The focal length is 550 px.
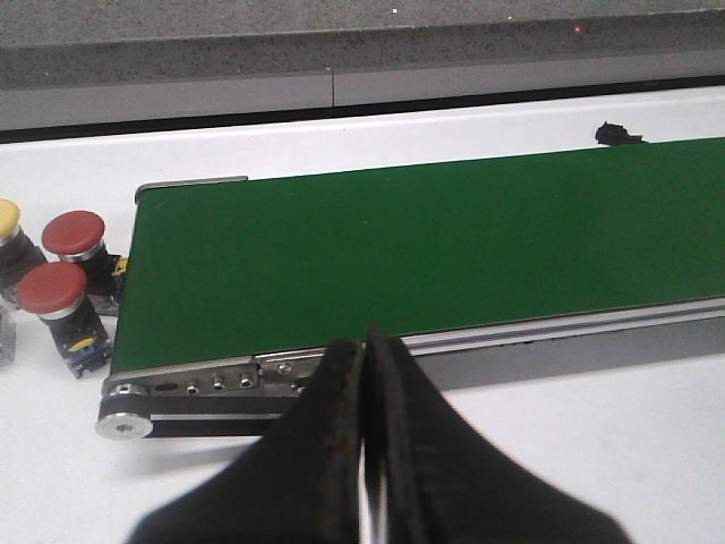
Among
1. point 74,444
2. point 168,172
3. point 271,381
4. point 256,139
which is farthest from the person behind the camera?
point 256,139

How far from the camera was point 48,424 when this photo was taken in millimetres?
351

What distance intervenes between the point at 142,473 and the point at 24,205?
27.7 centimetres

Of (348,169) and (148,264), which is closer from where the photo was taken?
(148,264)

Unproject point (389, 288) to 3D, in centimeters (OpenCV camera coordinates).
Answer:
(1.6, 2.6, 34.2)

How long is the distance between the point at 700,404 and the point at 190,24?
0.51 m

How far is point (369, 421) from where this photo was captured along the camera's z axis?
112 millimetres

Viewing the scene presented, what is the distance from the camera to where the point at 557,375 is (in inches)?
14.95

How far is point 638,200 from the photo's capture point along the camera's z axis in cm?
40.0

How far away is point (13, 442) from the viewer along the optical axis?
343 mm

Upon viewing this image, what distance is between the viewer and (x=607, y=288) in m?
0.34

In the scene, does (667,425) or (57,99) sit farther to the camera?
(57,99)

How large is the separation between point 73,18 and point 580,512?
1.916 ft

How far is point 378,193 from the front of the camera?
401 mm

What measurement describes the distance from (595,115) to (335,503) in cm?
60.7

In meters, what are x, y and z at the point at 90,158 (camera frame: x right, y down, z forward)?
(-0.258, -0.084, 0.527)

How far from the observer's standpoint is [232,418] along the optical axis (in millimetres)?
310

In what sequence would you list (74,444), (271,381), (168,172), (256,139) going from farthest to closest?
(256,139) > (168,172) > (74,444) > (271,381)

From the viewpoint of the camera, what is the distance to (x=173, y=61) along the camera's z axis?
0.51 meters

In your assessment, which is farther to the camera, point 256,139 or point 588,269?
point 256,139

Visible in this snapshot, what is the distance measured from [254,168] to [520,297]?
11.47 inches

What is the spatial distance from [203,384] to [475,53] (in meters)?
0.41

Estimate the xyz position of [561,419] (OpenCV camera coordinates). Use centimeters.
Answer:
(12.7, 11.1, 35.9)
